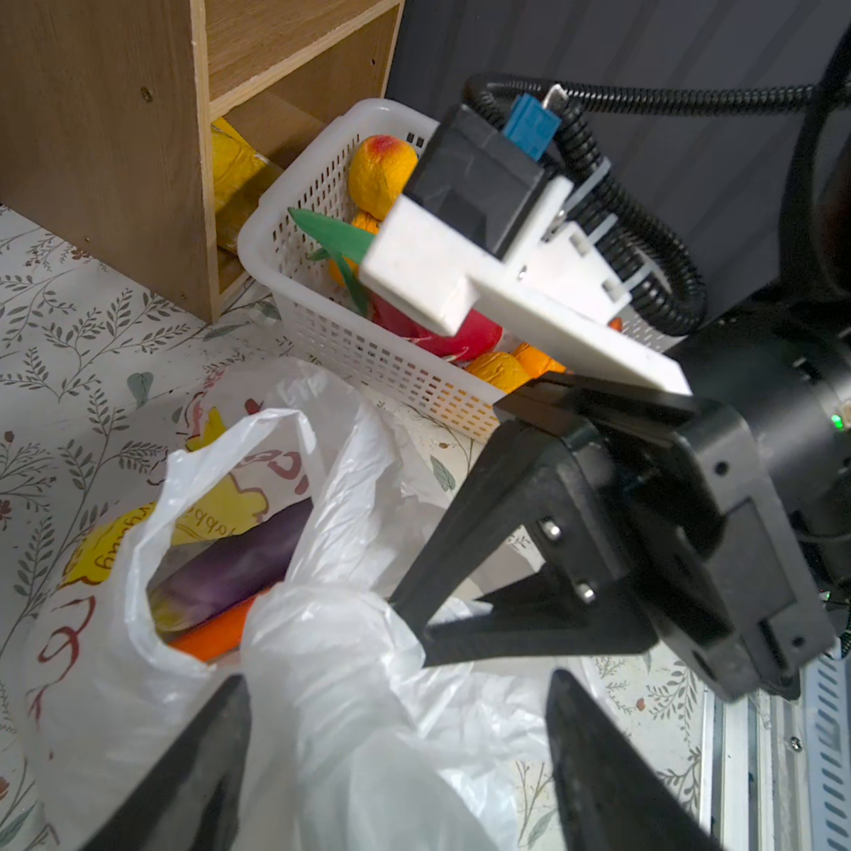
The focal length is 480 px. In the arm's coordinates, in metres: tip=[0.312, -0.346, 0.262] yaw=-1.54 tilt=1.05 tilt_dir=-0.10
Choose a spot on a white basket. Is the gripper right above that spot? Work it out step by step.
White basket: at (354, 359)
Where the gripper would land: (304, 738)
Error right in the picture ≈ 0.015 m
Error up in the picture ≈ 0.244 m
Picture right, in the arm's axes = (cos(yaw), sin(yaw)) = (cos(-1.54), sin(-1.54)) = (0.031, -1.000)
Picture up, in the arm's axes = (-sin(yaw), cos(yaw)) = (1.000, 0.031)
Move = error right · picture right + error up · picture up = 0.015 · (0.031, -1.000) + 0.244 · (1.000, 0.031) = (0.244, -0.007) m
Target = tip + move = (0.312, -0.346) + (0.244, -0.007) = (0.556, -0.353) m
Distance to move = √(0.244² + (-0.007)²) = 0.244 m
Lined up (within 0.02 m)? 0.244 ≥ 0.02, so no
